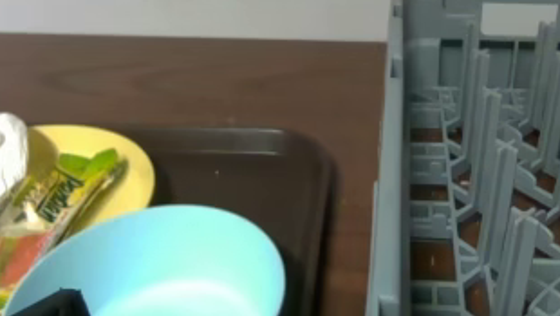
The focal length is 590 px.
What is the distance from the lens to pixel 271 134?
0.442 metres

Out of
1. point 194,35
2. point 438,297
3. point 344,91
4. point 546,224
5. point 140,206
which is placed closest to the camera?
point 438,297

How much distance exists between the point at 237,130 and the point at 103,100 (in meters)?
0.146

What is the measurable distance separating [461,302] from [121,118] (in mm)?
322

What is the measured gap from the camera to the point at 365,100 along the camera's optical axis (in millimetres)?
498

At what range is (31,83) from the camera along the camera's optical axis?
0.562 meters

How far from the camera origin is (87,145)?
1.426 feet

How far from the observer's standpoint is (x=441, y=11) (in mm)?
435

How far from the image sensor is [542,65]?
1.372ft

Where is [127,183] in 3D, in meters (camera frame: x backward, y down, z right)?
(-0.403, 0.016, -0.097)

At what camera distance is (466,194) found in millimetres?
357

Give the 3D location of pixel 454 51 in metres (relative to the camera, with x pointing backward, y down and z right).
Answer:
(-0.447, -0.084, 0.138)

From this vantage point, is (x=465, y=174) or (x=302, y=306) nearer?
(x=302, y=306)

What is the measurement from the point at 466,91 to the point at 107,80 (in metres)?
0.323

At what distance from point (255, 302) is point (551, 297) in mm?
146

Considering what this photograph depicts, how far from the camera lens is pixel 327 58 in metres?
0.569

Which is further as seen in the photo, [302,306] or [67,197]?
[67,197]

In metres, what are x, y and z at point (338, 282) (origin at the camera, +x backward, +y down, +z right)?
(-0.331, 0.069, 0.034)

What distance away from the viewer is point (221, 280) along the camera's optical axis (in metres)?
0.315

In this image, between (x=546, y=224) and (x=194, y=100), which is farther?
(x=194, y=100)

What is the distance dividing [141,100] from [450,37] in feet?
0.875

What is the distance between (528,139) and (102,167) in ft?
1.008

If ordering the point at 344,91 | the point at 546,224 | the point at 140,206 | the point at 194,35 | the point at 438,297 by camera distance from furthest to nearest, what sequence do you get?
the point at 194,35 → the point at 344,91 → the point at 140,206 → the point at 546,224 → the point at 438,297
